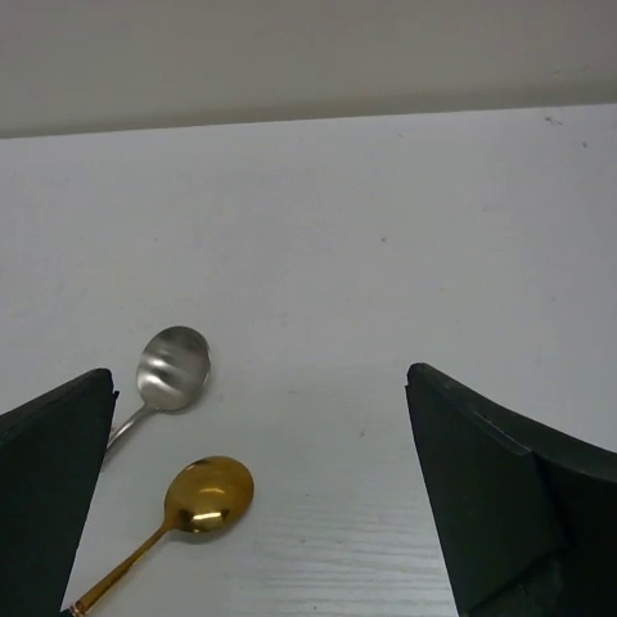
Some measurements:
Does a leftward nudge carry the silver spoon at <175, 364> away from the centre or toward the centre of the image?
1) toward the centre
2) away from the centre
2
If I widen the canvas only on the side opposite where the silver spoon at <175, 364> lies relative to the gripper, do I extend the left or right edge?
1) left
2) right
2
After mirroring the image top-to-bottom, is the gold spoon at <207, 494> on the right or left side?
1) left
2) right
1
If paint floods the photo upward from the bottom, does the gold spoon at <207, 494> stay clear of it longer than the silver spoon at <175, 364>?
1) yes
2) no
2
If the hand sits mid-frame, which side of it, right or left, has more room to spare because of the gold spoon at <207, 494>?
1) right
2) left
1
